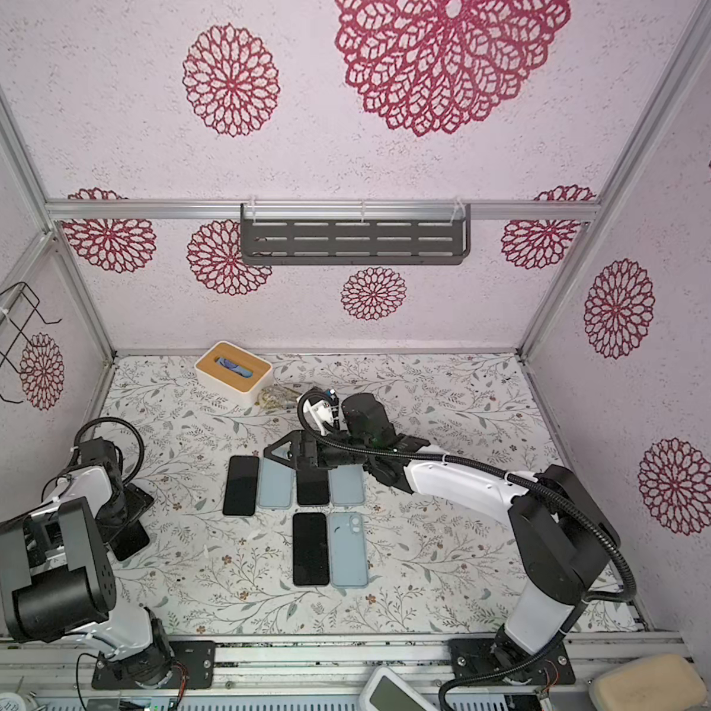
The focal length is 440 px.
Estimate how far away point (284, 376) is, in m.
1.185
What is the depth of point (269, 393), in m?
1.100
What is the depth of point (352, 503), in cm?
94.8
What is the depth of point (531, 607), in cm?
58.6
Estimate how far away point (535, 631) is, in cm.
60.7
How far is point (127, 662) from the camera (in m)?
0.648
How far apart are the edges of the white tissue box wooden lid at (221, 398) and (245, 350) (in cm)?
15.0
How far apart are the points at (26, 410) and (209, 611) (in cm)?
55.5
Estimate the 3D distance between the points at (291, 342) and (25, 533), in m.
0.891
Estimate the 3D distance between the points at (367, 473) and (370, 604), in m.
0.277
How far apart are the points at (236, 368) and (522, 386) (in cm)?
76.0
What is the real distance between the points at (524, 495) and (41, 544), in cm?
54.5
